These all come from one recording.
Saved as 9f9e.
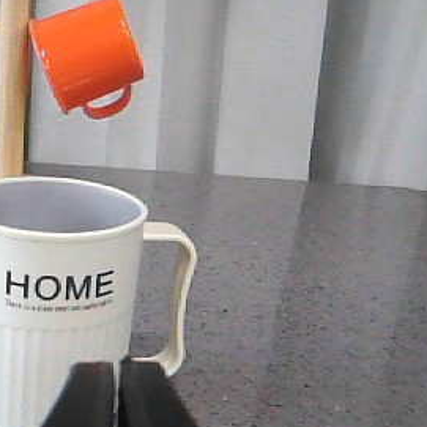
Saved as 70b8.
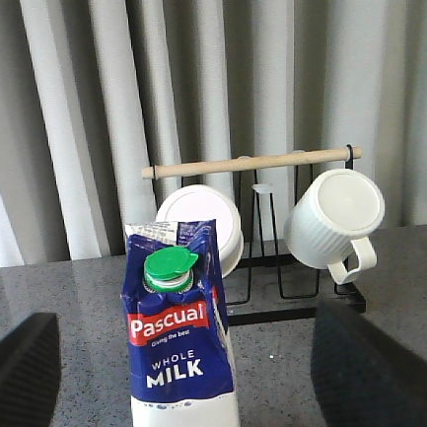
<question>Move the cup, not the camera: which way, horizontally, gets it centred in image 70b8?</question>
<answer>left</answer>
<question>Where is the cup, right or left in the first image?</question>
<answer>left</answer>
